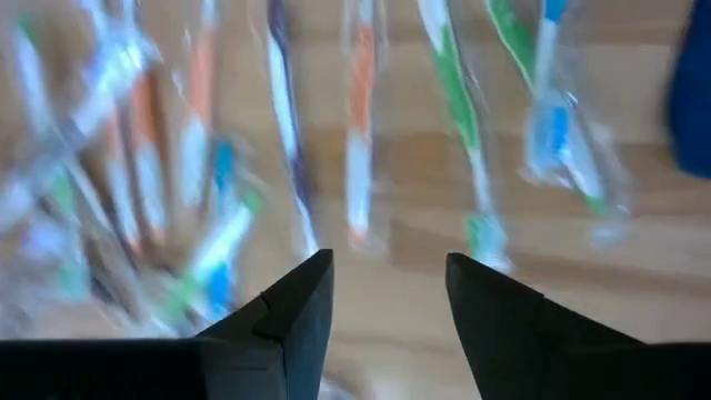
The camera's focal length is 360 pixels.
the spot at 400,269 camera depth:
219 millimeters.
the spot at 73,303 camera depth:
320 millimeters.
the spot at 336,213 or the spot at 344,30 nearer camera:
The spot at 344,30.
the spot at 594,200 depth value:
176 millimeters.
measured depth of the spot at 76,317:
326 millimeters.
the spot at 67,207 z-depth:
286 millimeters.
